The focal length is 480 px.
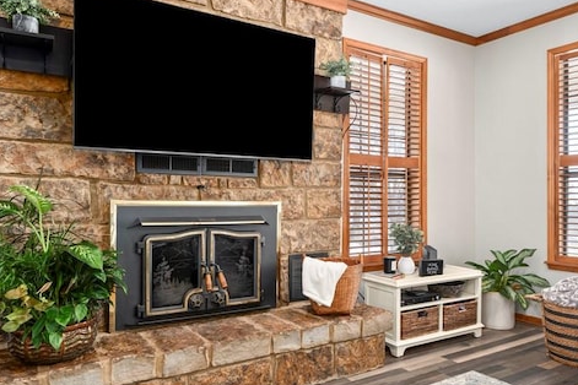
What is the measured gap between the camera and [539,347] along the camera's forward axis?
3497 millimetres

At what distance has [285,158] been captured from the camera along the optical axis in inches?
126

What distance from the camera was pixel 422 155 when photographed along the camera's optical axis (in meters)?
4.32

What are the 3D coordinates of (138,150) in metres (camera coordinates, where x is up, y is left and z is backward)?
(0.24, 0.84, -2.70)

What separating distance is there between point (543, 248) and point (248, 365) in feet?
9.49

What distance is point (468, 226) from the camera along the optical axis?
4654 mm

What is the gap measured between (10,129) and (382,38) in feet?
9.57

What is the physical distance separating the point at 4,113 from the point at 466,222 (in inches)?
155

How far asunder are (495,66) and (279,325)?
3351mm

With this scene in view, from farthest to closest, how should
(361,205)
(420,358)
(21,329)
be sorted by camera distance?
(361,205), (420,358), (21,329)

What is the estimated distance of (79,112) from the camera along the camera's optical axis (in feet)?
8.27

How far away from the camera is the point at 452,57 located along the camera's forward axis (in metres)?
4.57

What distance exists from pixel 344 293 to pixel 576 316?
5.22ft

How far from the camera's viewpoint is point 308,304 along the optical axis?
131 inches

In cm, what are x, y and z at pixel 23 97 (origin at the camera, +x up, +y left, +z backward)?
(50, 139, -257)

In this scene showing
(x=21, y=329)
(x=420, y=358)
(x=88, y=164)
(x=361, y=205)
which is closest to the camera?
(x=21, y=329)

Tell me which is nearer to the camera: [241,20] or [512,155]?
[241,20]

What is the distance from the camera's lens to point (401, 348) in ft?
11.0

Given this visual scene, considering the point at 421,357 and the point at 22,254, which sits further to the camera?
the point at 421,357

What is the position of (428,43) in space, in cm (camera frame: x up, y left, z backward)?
(140, -131, -440)

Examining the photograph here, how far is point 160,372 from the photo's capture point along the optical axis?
2366 mm

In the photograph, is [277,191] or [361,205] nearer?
[277,191]

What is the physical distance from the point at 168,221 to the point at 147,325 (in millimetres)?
609
